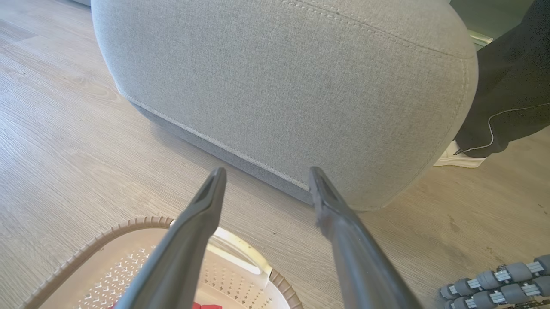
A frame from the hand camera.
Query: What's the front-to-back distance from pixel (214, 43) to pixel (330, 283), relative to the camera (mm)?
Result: 104 mm
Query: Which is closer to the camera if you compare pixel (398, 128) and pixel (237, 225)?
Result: Pixel (398, 128)
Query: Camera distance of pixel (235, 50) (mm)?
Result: 239 mm
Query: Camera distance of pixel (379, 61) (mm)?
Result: 193 mm
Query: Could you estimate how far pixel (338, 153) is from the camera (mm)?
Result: 254 mm
